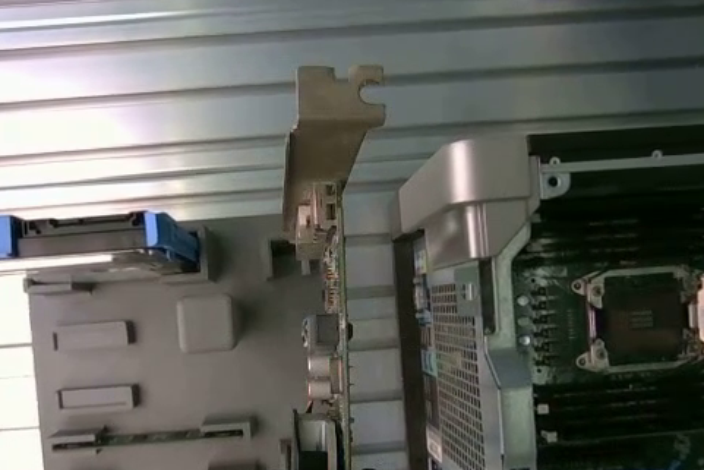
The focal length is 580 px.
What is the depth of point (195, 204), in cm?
43.7
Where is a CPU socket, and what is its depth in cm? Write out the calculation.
Position in the image: (641, 308)
Edges: (587, 323), (696, 315)
Size in the image = √((696 - 587)² + (323 - 315)²) = 109 px
Actual size ≈ 8.2 cm
Depth = focal length × actual size / size in the image = 580 × 8.2 / 109 = 43.6 cm
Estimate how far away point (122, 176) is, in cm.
43.6
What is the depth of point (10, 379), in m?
0.44
